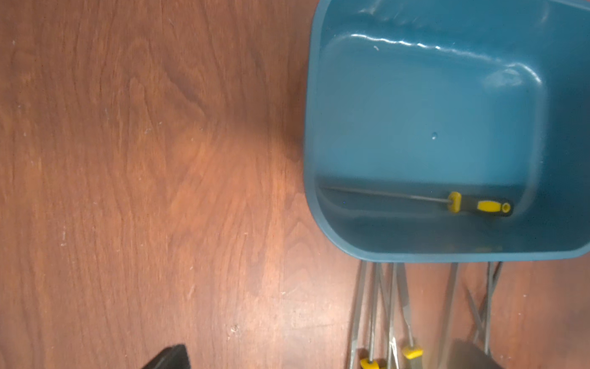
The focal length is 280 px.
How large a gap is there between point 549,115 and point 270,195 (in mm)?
260

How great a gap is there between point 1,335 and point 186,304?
11.7 cm

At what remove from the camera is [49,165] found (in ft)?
0.68

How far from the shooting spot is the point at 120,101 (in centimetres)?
20.8

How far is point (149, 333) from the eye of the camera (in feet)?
0.72

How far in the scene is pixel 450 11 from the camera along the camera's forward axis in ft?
0.63

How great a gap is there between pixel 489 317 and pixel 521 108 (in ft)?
0.62

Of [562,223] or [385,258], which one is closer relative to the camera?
[385,258]

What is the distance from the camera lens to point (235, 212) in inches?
8.76

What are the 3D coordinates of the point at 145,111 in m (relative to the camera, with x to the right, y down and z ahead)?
(-0.103, -0.047, 0.210)

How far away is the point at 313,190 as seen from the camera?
16.2 cm

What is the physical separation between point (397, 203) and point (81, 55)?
249 mm

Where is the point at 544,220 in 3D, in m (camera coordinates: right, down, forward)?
(0.217, 0.029, 0.225)

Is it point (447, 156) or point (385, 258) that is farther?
point (447, 156)

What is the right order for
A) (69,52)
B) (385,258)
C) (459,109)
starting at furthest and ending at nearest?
(459,109), (69,52), (385,258)

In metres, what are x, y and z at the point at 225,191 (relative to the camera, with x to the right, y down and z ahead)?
(-0.051, 0.005, 0.221)

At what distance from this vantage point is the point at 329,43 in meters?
0.22

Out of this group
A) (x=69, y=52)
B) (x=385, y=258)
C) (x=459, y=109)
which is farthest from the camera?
(x=459, y=109)

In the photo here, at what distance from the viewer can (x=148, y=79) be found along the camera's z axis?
0.21 meters

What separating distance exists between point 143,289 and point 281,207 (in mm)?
115

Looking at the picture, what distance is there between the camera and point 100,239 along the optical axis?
0.698 ft

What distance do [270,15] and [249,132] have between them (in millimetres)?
83
